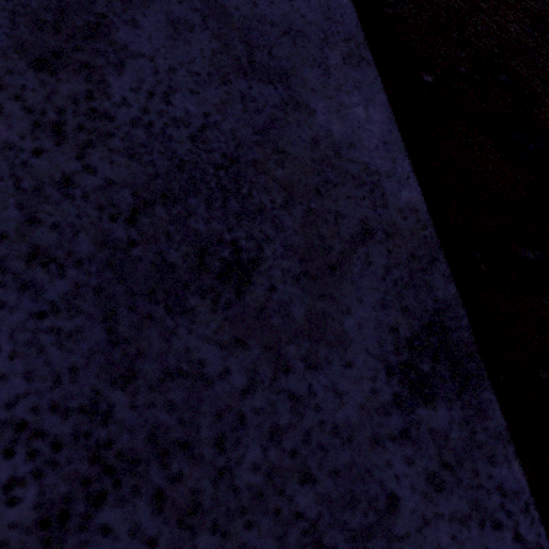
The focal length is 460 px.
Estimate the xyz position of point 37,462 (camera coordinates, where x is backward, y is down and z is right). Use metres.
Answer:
(-0.31, 0.13, -0.17)

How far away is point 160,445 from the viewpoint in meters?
0.35

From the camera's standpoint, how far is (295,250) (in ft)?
1.60

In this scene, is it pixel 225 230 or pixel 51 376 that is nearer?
pixel 51 376

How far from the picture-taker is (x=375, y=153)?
1.99 feet

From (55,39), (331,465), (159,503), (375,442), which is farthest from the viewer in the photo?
(55,39)

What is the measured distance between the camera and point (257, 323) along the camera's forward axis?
43 cm

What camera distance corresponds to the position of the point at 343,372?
17.8 inches

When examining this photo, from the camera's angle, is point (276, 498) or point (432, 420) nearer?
point (276, 498)

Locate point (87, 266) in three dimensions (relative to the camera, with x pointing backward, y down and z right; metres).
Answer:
(-0.39, -0.01, -0.16)

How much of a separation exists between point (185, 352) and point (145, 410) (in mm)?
59

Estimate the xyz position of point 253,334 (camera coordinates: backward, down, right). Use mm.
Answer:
(-428, 56, -21)

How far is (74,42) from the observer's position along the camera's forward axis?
480 mm

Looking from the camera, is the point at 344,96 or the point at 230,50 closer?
the point at 230,50

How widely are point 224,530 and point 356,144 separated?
18.0 inches

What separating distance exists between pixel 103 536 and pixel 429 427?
1.02ft

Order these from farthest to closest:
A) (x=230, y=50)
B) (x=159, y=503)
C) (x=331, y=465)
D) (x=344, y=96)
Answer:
(x=344, y=96) → (x=230, y=50) → (x=331, y=465) → (x=159, y=503)

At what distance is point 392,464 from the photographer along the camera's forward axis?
43 cm

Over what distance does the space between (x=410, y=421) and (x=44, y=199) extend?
398 millimetres

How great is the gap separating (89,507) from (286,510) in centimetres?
15

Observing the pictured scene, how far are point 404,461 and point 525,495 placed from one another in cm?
14

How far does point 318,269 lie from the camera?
19.4 inches

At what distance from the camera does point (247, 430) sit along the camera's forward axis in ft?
1.27
